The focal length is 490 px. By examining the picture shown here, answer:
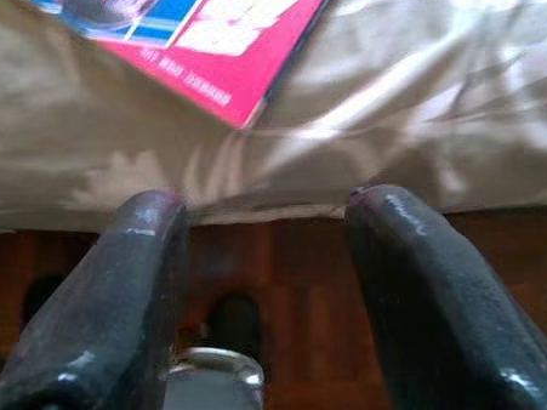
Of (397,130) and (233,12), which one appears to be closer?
(233,12)

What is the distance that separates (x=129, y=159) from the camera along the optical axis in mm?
268

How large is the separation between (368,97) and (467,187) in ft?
0.332

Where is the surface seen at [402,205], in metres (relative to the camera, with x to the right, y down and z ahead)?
(0.022, 0.000, 0.087)

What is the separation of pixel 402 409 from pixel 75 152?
0.234 m

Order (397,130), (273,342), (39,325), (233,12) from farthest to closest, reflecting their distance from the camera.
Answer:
(273,342) → (397,130) → (233,12) → (39,325)

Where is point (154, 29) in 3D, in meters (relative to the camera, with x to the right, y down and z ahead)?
(-0.058, -0.085, 0.229)

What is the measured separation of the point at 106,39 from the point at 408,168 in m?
0.181

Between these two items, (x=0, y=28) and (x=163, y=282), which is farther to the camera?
(x=0, y=28)

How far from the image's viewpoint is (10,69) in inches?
9.42

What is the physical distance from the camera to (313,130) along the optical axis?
259 millimetres

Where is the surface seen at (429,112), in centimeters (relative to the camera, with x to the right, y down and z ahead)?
(8.4, -5.0, 26.5)

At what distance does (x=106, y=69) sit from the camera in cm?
23.9

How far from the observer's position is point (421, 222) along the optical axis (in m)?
0.080

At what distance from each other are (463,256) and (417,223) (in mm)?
10

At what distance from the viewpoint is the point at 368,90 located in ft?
0.837

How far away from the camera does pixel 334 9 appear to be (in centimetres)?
24.7

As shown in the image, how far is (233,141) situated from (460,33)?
13.3 centimetres

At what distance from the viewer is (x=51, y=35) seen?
233 mm

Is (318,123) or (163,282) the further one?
(318,123)

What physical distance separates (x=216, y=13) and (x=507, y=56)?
0.157 metres

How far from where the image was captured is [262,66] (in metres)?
0.233

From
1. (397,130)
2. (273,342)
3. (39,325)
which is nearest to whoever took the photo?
(39,325)
